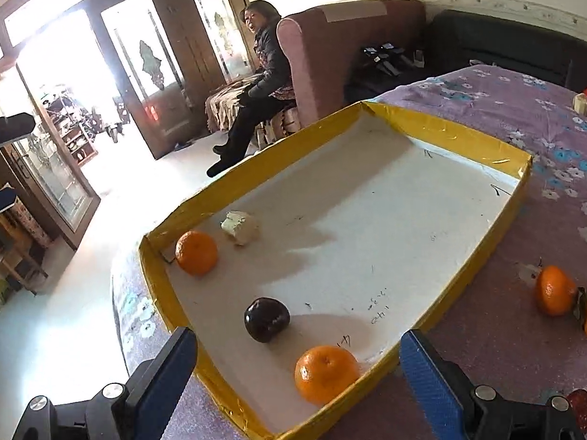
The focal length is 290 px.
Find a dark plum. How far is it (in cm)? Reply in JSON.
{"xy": [267, 319], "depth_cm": 18.0}
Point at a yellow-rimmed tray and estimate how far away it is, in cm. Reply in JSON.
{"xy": [460, 128], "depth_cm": 25.0}
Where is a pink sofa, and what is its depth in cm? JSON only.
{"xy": [326, 51], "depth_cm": 110.6}
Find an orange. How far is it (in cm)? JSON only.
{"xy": [326, 374], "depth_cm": 13.8}
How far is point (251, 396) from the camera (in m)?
0.165
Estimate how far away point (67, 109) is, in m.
3.117
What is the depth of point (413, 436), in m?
0.128
